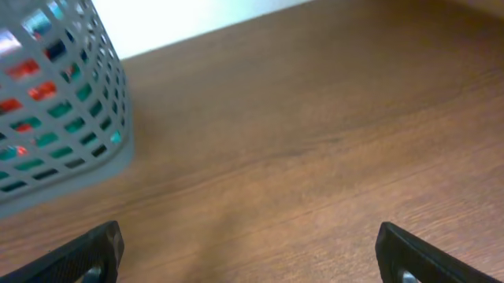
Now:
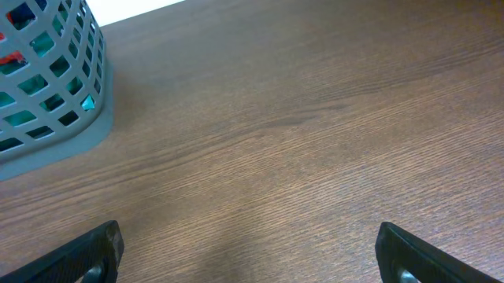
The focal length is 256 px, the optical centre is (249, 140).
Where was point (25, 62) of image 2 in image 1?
[70, 107]
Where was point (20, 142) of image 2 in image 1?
[57, 171]
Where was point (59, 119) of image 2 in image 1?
[91, 152]
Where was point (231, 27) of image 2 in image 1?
[238, 64]
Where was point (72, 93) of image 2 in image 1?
[103, 129]
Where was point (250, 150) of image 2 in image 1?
[257, 179]
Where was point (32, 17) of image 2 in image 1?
[79, 71]
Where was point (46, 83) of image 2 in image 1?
[84, 123]
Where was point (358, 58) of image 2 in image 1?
[352, 94]
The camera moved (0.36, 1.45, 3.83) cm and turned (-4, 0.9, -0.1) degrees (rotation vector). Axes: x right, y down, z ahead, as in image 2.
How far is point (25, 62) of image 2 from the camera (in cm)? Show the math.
Same point in image 1: (70, 107)
Lens distortion: small
Corrected for the turn = (70, 107) rotated by (4, -0.9, 0.1) degrees = (62, 88)
Disparity in x = 62 - 25 = 37 px
Pixels from centre = 62 - 249 = -187 px
Depth = (focal length * move right - pixels from centre * move ahead) / disparity = (256 * 0.36 - (-187) * 3.83) / 37 = (92.16 - (-716.21)) / 37 = 808.37 / 37 = 21.8 cm
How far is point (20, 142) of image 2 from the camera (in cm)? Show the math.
Same point in image 1: (57, 171)
Lens distortion: small
Corrected for the turn = (57, 171) rotated by (4, -0.9, 0.1) degrees = (52, 153)
Disparity in x = 52 - 20 = 32 px
Pixels from centre = 52 - 249 = -197 px
Depth = (focal length * move right - pixels from centre * move ahead) / disparity = (256 * 0.36 - (-197) * 3.83) / 32 = (92.16 - (-754.51)) / 32 = 846.67 / 32 = 26.5 cm
